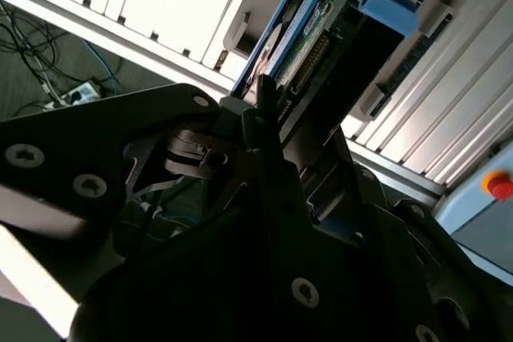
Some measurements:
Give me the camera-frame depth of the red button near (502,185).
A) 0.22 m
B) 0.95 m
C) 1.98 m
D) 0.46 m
D
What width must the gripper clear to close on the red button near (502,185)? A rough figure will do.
0.04 m
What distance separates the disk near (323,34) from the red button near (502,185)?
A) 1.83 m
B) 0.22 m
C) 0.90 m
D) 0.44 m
D
